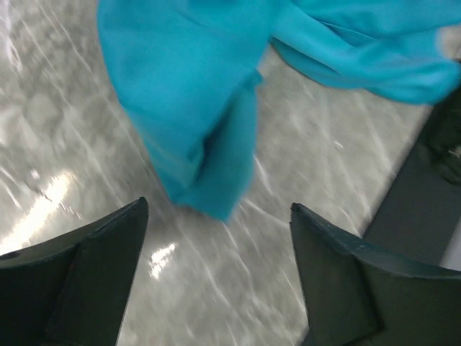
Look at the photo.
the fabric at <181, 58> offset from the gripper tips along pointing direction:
88 mm
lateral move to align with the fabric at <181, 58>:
left by 25 mm
